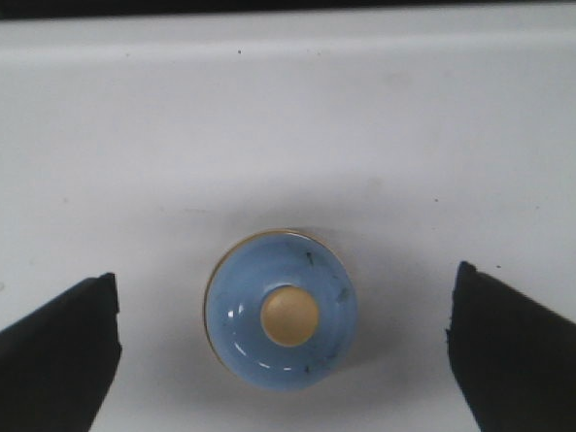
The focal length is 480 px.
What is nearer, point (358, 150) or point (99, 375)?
point (99, 375)

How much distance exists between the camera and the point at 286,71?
0.222 metres

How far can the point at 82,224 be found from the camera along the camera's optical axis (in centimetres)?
20.4

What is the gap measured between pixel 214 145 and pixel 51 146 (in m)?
0.070

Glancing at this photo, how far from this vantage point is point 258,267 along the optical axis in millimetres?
175

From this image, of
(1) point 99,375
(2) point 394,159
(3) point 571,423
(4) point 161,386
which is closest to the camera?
(3) point 571,423

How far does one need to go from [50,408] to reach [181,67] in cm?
16.9

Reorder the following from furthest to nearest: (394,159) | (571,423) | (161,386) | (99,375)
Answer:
(394,159), (161,386), (99,375), (571,423)

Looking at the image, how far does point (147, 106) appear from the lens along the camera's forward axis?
0.213 metres

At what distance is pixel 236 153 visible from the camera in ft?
0.703

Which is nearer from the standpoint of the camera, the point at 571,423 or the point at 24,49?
the point at 571,423

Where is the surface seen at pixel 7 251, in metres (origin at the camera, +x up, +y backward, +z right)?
(-0.015, -0.200, -0.117)

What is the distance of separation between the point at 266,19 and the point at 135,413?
0.182 m

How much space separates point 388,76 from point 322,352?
0.132m

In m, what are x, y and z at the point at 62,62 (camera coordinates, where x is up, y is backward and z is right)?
(0.069, -0.212, -0.101)

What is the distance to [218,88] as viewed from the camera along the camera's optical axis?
0.713 feet

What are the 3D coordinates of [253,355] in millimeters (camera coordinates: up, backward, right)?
(-49, -170, -12)

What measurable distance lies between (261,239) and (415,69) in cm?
11.5

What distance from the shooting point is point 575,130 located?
0.230 meters

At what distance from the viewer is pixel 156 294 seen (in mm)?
204

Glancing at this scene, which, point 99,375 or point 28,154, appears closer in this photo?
point 99,375

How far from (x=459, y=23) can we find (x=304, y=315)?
16.4 centimetres

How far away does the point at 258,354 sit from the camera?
17.0 centimetres
